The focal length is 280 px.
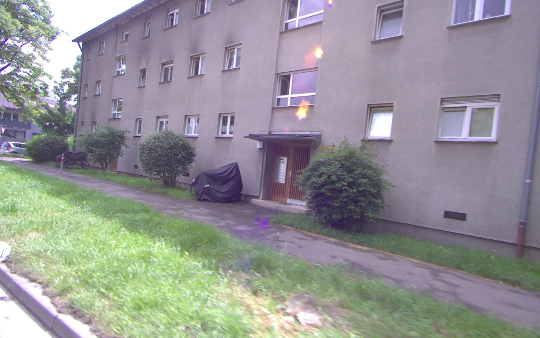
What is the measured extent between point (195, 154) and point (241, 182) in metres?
3.60

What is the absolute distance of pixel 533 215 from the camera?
586 centimetres

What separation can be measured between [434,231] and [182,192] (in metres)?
7.83

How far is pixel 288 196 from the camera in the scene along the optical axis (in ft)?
33.5

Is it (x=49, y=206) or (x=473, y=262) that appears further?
(x=49, y=206)

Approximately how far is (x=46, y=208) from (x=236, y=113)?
7273 mm

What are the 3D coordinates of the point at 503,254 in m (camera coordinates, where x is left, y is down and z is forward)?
(-5.16, 1.67, 6.16)

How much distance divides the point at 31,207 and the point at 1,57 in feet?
64.2

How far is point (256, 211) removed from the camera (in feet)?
28.2

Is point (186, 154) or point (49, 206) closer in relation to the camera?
point (49, 206)

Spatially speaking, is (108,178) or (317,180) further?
(108,178)

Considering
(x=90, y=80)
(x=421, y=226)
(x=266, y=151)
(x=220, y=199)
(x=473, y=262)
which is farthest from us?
(x=90, y=80)

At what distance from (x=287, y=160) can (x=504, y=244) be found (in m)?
6.42

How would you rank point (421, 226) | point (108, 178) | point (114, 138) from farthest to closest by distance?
point (114, 138) > point (108, 178) > point (421, 226)

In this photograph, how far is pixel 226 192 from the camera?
31.4 feet

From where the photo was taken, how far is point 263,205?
9909 mm

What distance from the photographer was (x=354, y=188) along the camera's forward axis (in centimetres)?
602

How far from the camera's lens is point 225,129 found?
39.4ft

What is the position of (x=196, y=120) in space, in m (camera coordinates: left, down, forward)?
(3.54, -2.57, 13.13)

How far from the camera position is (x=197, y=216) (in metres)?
6.91

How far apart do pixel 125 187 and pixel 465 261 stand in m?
11.1

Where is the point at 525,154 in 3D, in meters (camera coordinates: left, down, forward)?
(-5.49, -0.45, 6.00)

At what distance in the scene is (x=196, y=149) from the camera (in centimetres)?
1161
